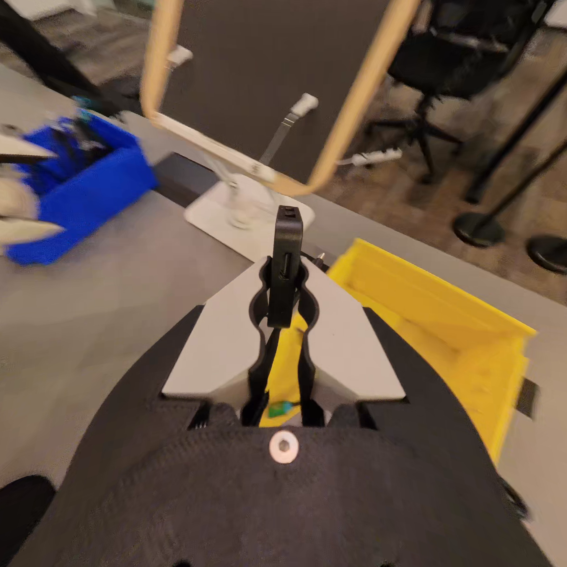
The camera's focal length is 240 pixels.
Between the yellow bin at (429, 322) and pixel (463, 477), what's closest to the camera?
Pixel (463, 477)

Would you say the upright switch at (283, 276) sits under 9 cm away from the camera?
No

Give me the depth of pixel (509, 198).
112.7 cm

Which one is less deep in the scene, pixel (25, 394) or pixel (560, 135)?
Pixel (25, 394)

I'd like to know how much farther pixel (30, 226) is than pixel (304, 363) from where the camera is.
12.5 cm

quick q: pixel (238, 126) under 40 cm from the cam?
Yes

